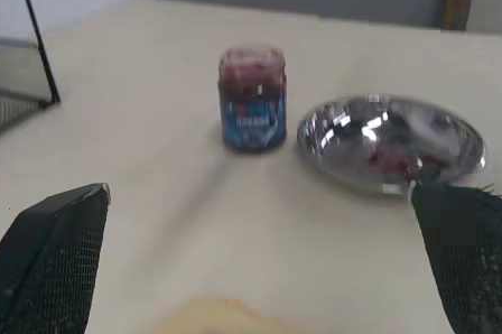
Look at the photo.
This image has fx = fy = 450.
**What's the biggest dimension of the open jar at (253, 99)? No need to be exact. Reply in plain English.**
Somewhere around 0.09 m.

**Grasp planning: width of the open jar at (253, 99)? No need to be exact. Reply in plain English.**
About 0.05 m.

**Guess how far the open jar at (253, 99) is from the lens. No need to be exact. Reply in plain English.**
About 0.34 m.

